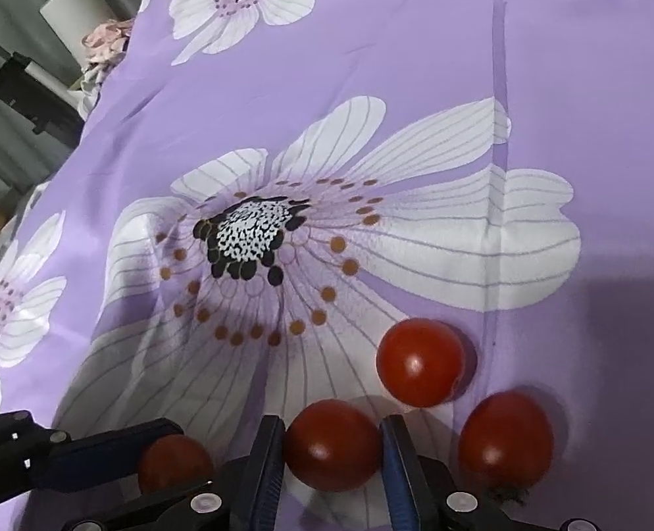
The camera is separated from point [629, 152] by 0.145 m.
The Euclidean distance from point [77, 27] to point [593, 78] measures 1.148 m.
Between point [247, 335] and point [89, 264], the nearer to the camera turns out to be point [247, 335].
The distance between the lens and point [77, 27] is 0.795 m.
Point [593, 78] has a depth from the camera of 0.189 m.
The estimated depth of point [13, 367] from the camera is 0.225 m.
